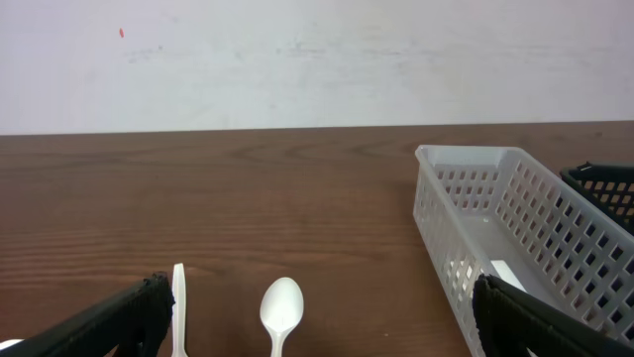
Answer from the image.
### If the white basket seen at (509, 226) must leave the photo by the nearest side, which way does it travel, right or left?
right

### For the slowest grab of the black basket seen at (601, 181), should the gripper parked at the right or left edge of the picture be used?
left

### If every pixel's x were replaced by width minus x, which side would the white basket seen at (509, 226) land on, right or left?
left

